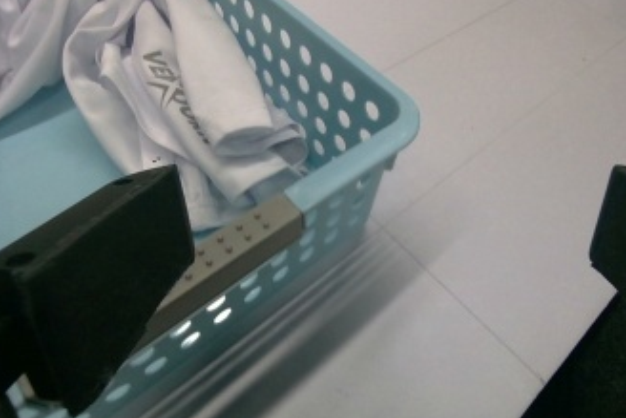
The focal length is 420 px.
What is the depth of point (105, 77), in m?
0.200
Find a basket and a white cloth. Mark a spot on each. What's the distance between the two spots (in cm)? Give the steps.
Basket: at (355, 115), depth: about 18.3 cm
White cloth: at (163, 83), depth: about 21.2 cm
Difference across the image: about 10.2 cm
Depth difference = 21.2 - 18.3 = 2.9 cm
Straight-line distance = sqrt(difference across the image^2 + depth difference^2) = sqrt(10.2^2 + 2.9^2) = 10.6 cm
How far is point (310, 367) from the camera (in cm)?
18.3
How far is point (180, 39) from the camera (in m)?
0.208
